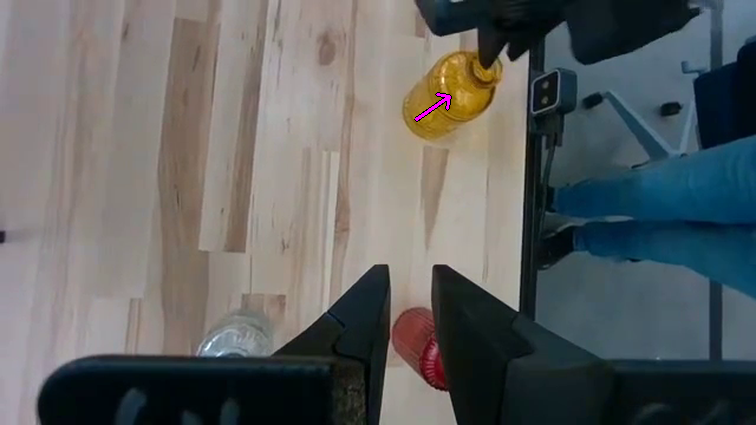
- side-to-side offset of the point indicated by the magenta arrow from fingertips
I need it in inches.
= right by 2.0
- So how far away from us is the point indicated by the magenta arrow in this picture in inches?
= 13.6
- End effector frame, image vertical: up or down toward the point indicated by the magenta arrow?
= up
